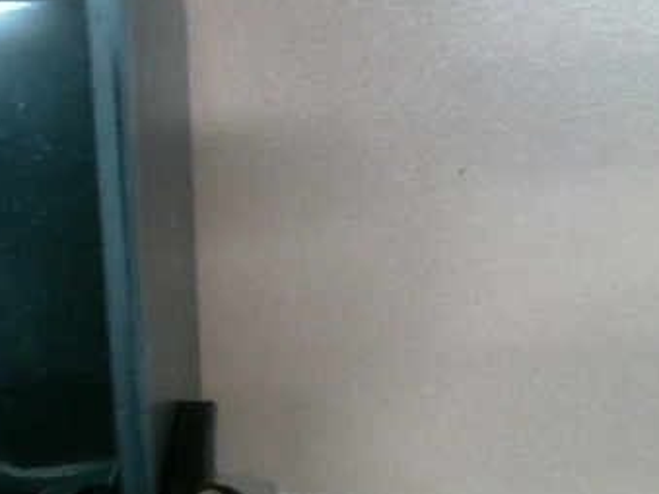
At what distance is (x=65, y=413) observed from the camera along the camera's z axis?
0.209 metres

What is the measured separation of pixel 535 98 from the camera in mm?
194

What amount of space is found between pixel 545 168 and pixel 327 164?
2.15 inches

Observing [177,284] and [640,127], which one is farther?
[640,127]

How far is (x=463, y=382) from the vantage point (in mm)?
211

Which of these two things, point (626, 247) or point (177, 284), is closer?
point (177, 284)

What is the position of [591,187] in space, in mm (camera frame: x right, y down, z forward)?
(65, -15, 199)

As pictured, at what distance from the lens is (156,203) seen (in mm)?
117

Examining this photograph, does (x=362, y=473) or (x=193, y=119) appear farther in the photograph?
(x=362, y=473)

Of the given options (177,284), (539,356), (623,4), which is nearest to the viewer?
(177,284)

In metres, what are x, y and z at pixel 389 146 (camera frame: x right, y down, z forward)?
(0.015, -0.026, 0.197)

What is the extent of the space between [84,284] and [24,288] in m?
0.018

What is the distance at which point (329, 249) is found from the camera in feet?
0.666

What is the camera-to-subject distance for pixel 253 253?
0.203 meters

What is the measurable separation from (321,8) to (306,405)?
0.350 ft

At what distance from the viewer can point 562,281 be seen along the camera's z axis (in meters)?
0.205

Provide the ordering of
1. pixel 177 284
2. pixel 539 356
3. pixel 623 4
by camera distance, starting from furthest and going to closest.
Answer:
pixel 539 356, pixel 623 4, pixel 177 284

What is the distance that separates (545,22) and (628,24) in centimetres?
2.0

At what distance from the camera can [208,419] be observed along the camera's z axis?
15.3cm

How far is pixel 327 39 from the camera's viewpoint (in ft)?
0.625

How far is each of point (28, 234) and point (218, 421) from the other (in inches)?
2.89

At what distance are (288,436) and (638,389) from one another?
0.092 metres

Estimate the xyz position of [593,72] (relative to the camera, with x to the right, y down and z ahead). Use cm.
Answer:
(6.5, -4.3, 19.3)
